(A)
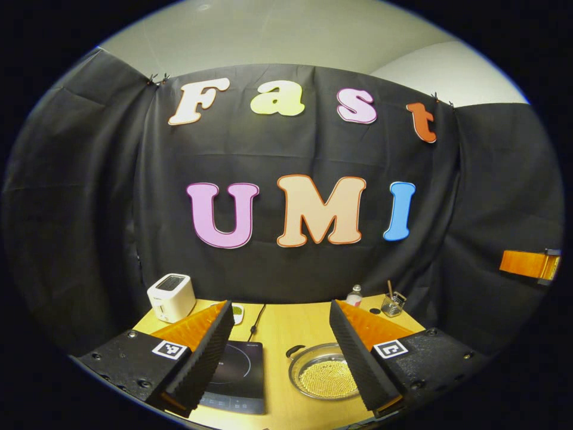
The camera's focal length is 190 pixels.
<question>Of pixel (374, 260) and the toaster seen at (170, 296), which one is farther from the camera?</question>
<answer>I think pixel (374, 260).</answer>
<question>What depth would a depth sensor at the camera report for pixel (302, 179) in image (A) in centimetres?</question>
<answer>Approximately 66.8 centimetres.</answer>
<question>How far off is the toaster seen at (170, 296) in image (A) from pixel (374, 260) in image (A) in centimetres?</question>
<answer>They're about 82.5 centimetres apart.</answer>
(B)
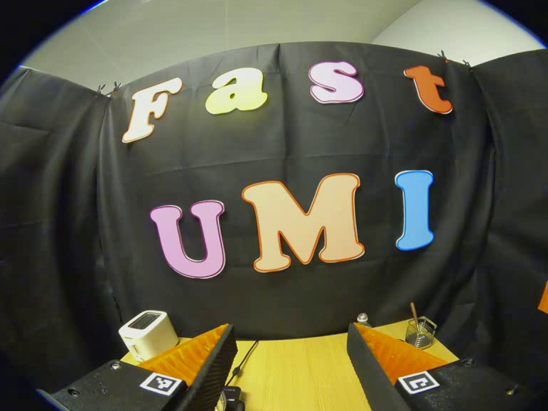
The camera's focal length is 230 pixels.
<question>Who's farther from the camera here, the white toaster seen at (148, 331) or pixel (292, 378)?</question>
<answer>The white toaster seen at (148, 331) is more distant.</answer>
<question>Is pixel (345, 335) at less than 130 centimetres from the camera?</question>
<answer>Yes</answer>
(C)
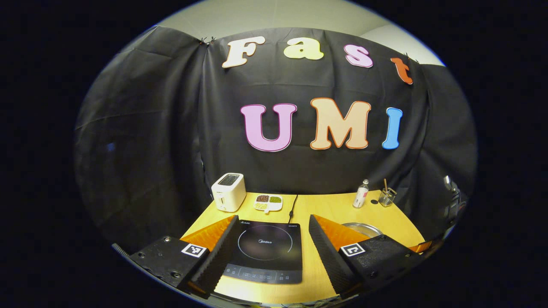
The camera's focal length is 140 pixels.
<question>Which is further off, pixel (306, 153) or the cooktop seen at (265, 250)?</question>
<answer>Pixel (306, 153) is further away.</answer>
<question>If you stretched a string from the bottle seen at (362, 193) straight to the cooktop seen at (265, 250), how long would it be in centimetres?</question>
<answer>About 53.5 centimetres apart.</answer>
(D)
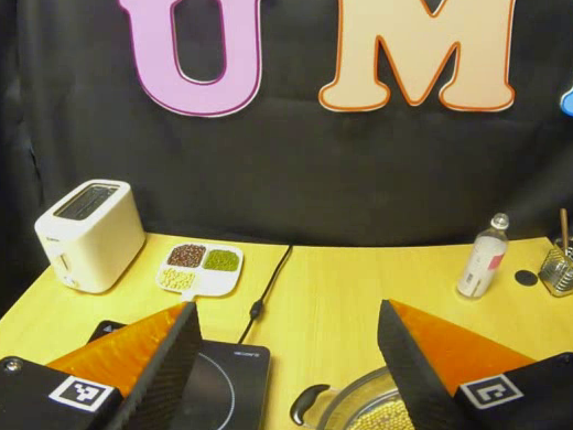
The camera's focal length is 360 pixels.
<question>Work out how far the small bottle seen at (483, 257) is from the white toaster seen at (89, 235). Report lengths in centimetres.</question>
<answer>~64.5 centimetres</answer>
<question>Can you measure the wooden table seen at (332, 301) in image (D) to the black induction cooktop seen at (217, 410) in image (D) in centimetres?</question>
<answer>Somewhere around 30.3 centimetres.</answer>
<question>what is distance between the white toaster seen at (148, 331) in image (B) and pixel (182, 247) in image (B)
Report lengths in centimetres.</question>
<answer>Straight line: 34.9 centimetres.</answer>
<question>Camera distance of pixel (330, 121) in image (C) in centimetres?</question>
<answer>It's 61.2 centimetres away.</answer>
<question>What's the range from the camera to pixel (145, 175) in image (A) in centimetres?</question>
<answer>Maybe 66.4 centimetres.</answer>
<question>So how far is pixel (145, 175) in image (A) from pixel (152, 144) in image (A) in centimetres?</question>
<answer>Just about 16.7 centimetres.</answer>
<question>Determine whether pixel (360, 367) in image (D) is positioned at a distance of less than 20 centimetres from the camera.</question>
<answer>No</answer>
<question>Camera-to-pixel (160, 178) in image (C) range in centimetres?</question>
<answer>Around 53.0 centimetres.</answer>
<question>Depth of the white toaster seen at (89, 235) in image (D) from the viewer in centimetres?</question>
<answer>Somewhere near 53.6 centimetres.</answer>
